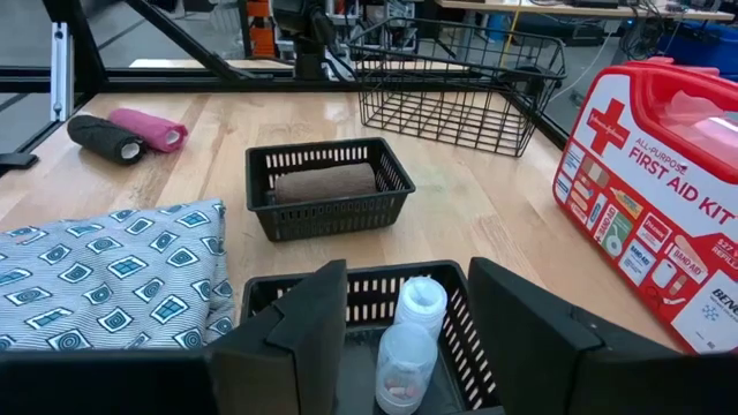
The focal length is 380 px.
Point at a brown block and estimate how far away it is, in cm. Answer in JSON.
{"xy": [325, 182], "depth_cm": 39.5}
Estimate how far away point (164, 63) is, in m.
0.74
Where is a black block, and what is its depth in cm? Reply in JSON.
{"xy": [105, 137], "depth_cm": 44.8}
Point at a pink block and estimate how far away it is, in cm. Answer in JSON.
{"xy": [148, 128], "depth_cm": 47.8}
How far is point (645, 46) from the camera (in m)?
2.52
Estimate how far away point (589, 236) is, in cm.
38.6
